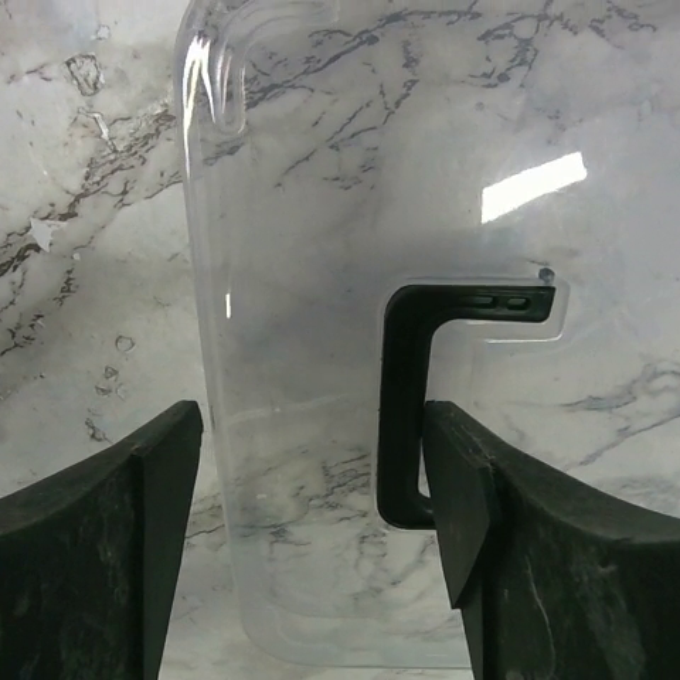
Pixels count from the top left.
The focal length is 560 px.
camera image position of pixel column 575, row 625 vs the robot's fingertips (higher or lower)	lower
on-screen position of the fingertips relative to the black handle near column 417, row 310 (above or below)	below
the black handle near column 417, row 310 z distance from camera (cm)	15.4
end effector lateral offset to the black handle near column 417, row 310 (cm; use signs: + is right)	+2.9
